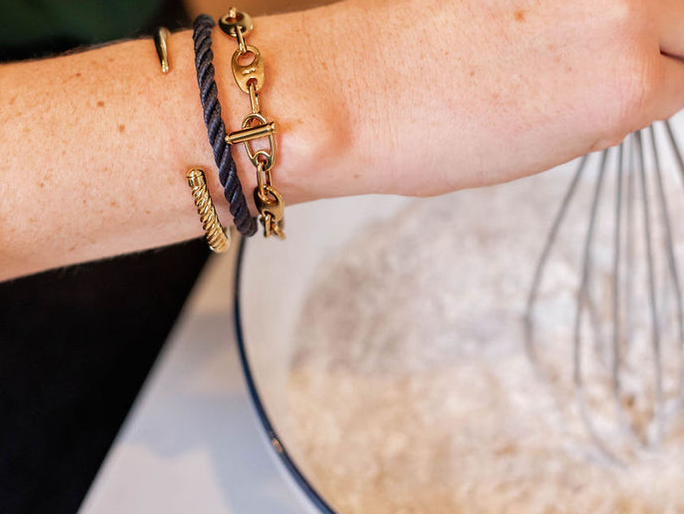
depth of the navy rope bracelet at 219,126
A) 71 centimetres
B) 138 centimetres
C) 270 centimetres
D) 36 centimetres
Answer:
D) 36 centimetres
Which one is less deep in the scene, point 584,79 or point 127,376?
A) point 584,79
B) point 127,376
Answer:
A) point 584,79
How far does the camera sit from the gold twisted cuff bracelet at 197,174?
A) 26 centimetres
B) 53 centimetres
C) 37 centimetres
Answer:
C) 37 centimetres
Work out how far point 677,411 is from the camera's viewpoint.
A) 199 centimetres
B) 92 centimetres
C) 42 centimetres
Answer:
C) 42 centimetres
Along the viewing direction, how far away is point 640,406?
A) 23 centimetres
B) 77 centimetres
C) 42 centimetres
D) 139 centimetres
Answer:
C) 42 centimetres
